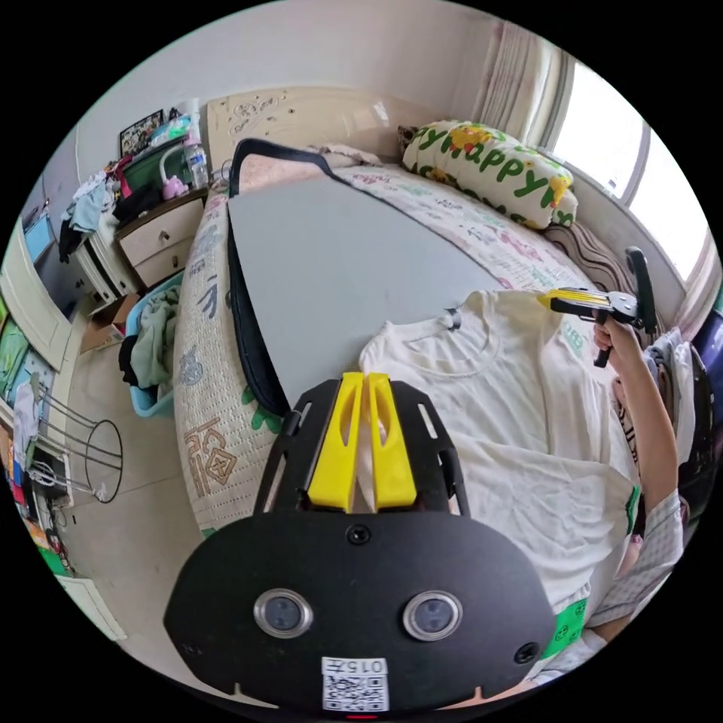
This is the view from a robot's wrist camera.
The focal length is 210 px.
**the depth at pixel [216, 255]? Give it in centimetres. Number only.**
37.0

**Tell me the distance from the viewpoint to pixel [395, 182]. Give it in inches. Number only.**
30.9

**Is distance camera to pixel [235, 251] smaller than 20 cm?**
No.

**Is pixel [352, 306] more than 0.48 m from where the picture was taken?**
No.

